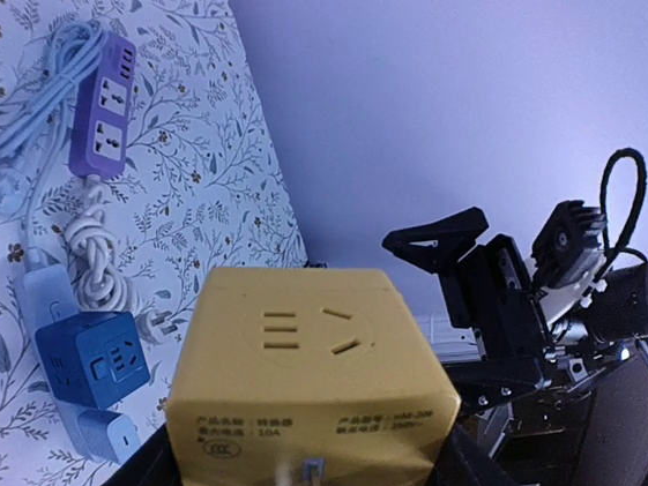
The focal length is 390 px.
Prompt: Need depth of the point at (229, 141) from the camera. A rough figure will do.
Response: Around 23 inches.

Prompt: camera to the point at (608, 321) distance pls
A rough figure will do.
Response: Around 9 inches.

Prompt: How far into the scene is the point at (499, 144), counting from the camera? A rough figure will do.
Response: Around 27 inches.

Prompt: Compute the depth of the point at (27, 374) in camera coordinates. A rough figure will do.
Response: Around 10 inches.

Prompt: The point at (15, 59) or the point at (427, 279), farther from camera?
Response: The point at (427, 279).

